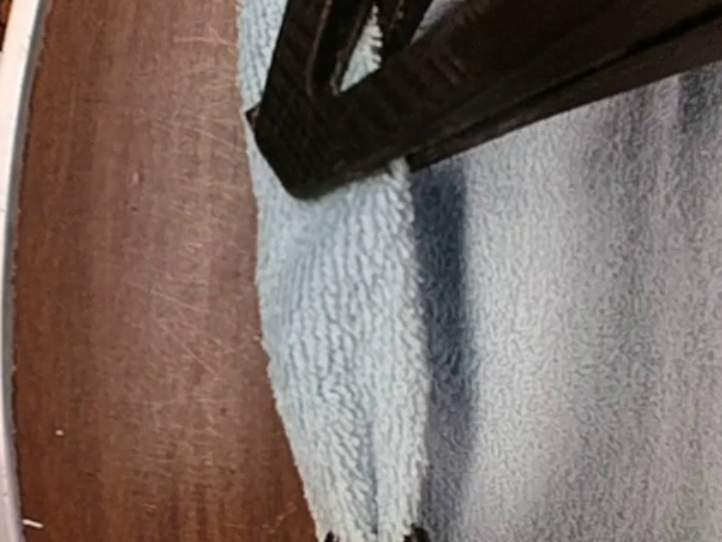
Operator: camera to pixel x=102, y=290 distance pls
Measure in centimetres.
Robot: 12.9 cm, roughly.
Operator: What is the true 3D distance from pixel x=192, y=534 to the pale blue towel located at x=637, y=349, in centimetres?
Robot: Just about 11.3 cm.
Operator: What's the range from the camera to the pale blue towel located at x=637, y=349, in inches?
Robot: I'd estimate 4.4 in.
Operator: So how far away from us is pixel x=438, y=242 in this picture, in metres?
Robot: Looks like 0.110 m.
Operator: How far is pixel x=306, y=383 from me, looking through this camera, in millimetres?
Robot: Around 81 mm.
